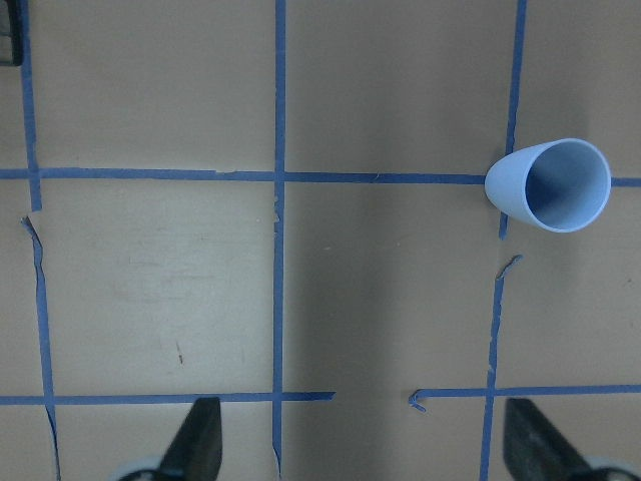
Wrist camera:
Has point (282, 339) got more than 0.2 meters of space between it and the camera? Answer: yes
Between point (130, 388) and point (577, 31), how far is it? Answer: approx. 0.594 meters
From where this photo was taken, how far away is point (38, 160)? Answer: approx. 0.452 meters
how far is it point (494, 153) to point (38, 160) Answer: approx. 0.458 meters
